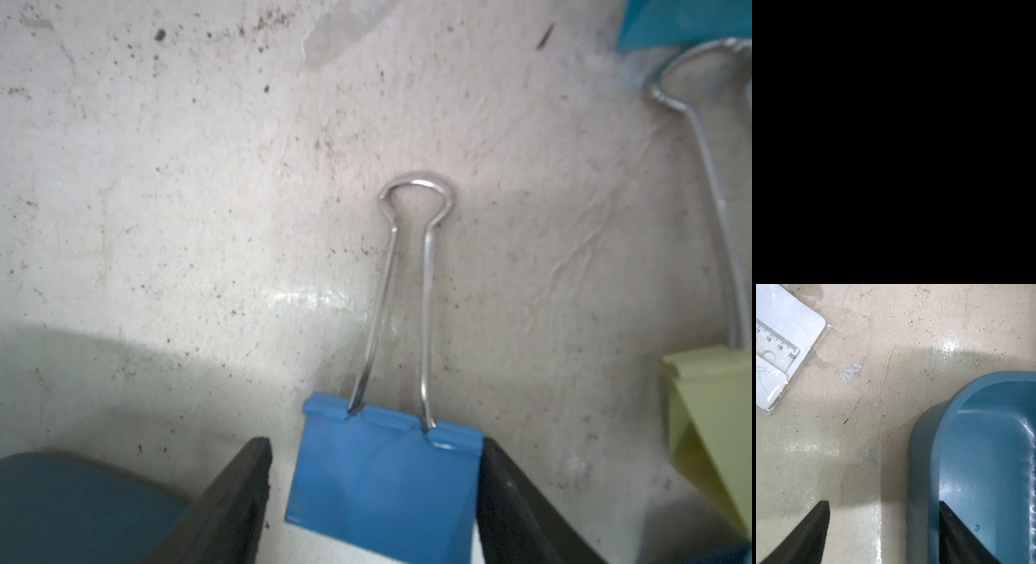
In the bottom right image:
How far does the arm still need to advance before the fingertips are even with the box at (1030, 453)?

2.5 inches

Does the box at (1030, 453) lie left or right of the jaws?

right

